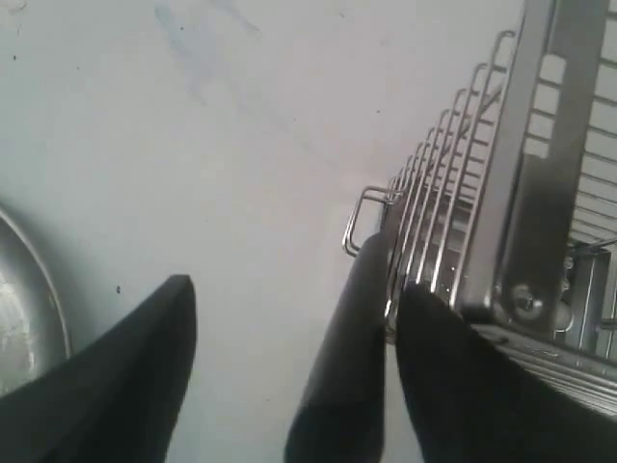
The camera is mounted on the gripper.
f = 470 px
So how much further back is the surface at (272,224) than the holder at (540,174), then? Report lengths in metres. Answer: 0.213 m
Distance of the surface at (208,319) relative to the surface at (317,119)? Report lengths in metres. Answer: 0.152 m
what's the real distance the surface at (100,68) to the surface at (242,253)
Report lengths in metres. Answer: 0.162 m
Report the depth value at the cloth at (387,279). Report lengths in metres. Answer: I can't tell, because I don't see any cloth.
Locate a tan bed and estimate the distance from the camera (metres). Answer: I can't answer that: there isn't a tan bed in the photo.
